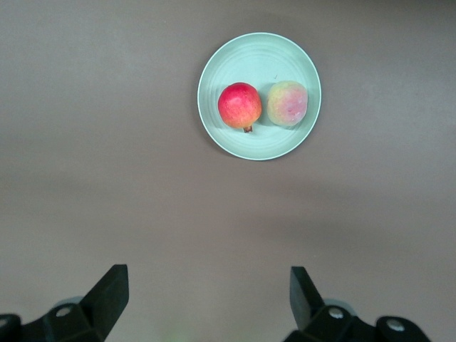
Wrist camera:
forward TCP travel left to the green plate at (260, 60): 36.9 cm
the red fruit ahead of fingertips along the gripper's axis: 30.5 cm
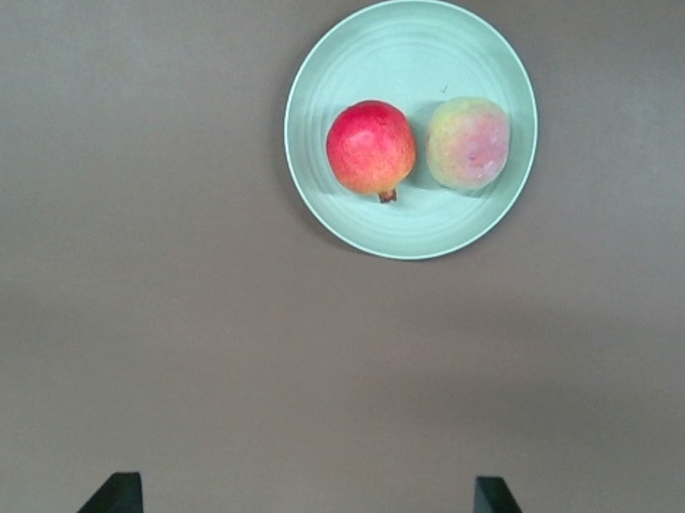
forward TCP travel left to the red fruit: 30.5 cm
the green plate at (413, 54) ahead of fingertips along the gripper's axis: 36.9 cm
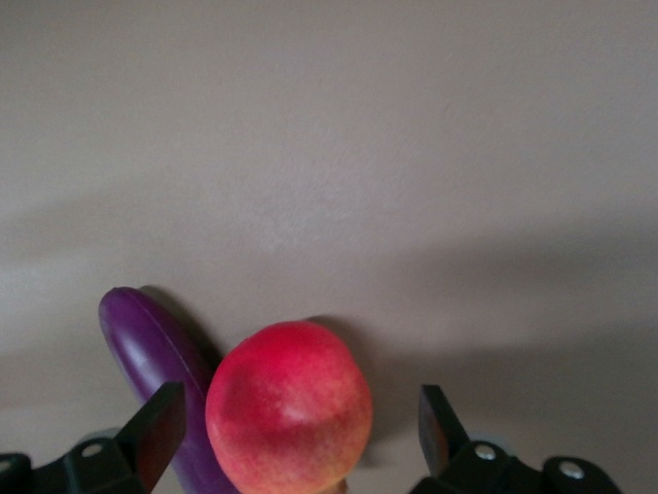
forward TCP travel left to the purple eggplant: 5.2 cm
